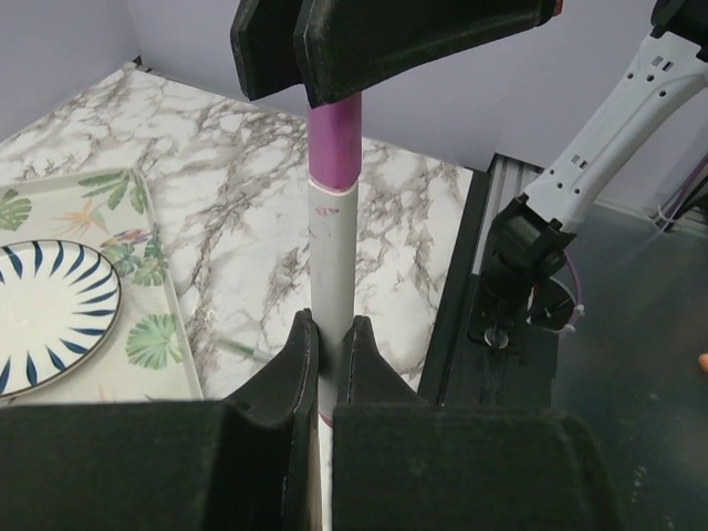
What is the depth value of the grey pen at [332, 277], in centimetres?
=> 12.2 centimetres, roughly.
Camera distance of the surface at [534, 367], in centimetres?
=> About 52.5 centimetres.
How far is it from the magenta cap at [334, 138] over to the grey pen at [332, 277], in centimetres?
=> Roughly 3.8 centimetres in a straight line.
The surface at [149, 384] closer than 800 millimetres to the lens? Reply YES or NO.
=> YES
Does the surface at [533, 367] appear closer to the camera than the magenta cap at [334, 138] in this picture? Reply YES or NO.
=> NO
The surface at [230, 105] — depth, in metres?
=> The camera is 0.797 metres from the surface at [230, 105].
